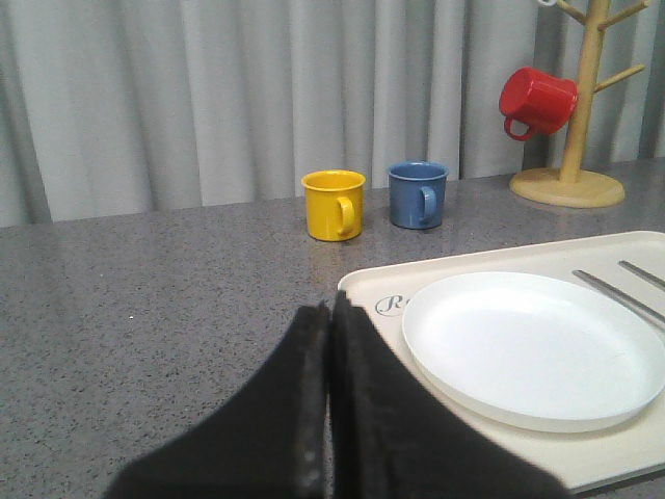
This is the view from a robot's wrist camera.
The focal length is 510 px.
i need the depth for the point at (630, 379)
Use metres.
0.359 m.

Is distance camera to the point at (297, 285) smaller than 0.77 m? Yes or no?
Yes.

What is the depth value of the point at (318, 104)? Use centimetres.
73.6 cm.

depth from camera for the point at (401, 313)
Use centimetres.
45.9 cm.

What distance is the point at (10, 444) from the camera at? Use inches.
13.0 in.

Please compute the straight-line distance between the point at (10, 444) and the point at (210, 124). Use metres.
0.471 m.

